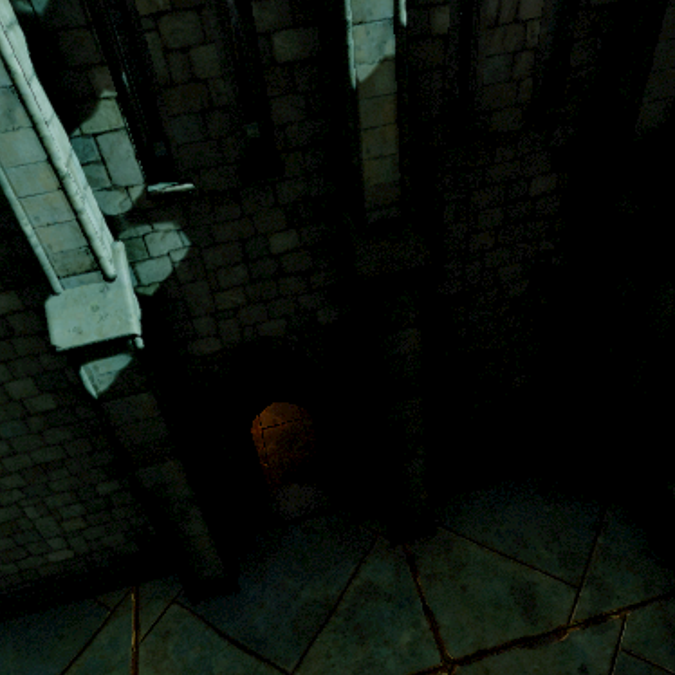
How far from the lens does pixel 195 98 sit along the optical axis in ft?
17.6

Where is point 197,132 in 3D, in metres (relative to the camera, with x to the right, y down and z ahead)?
(-1.38, -2.03, 5.58)

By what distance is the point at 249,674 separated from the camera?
8.32m

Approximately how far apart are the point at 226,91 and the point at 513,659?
26.5 feet

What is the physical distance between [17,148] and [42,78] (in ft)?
2.23

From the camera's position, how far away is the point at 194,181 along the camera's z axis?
19.4 feet

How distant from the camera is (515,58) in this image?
587cm

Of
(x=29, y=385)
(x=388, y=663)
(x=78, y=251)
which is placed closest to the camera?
(x=78, y=251)

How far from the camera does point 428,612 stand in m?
8.68

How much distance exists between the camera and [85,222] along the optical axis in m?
5.40

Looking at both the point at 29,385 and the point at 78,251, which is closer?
the point at 78,251

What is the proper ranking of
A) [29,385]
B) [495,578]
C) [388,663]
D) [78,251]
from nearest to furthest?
[78,251]
[29,385]
[388,663]
[495,578]

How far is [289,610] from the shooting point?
349 inches

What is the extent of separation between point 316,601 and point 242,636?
1.17m

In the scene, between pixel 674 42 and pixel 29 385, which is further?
pixel 29 385

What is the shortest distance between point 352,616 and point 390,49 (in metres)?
7.63

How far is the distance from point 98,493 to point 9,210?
4.68 m

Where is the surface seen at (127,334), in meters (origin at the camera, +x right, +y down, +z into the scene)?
(-2.14, -0.04, 5.85)

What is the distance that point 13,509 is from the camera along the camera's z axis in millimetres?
8160

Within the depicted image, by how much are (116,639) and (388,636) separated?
4051 millimetres

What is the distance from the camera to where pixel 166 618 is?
897 cm

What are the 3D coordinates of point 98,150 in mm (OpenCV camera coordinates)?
(-2312, -1814, 5468)
